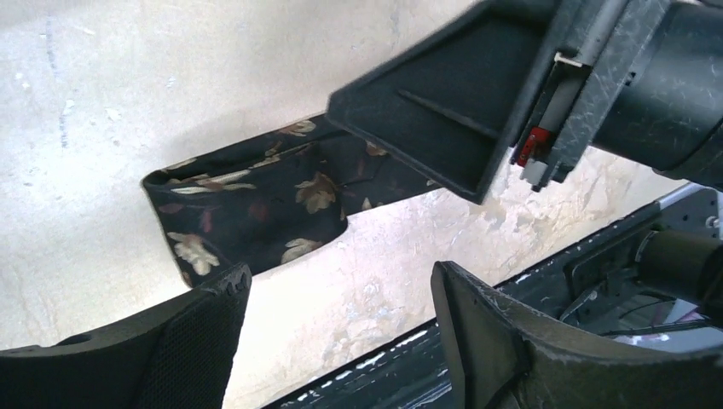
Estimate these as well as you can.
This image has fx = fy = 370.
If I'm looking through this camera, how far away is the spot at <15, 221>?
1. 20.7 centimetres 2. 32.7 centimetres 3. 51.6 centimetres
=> 1
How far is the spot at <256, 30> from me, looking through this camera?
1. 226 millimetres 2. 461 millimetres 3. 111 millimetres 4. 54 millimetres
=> 1
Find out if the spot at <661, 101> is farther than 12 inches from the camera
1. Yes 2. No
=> 2
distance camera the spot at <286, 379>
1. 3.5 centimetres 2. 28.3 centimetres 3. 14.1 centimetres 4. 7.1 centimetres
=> 2
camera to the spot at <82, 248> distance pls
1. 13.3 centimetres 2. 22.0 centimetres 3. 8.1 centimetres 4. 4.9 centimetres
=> 2
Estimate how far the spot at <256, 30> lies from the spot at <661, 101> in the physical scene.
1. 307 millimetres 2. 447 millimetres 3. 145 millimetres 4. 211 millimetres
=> 4
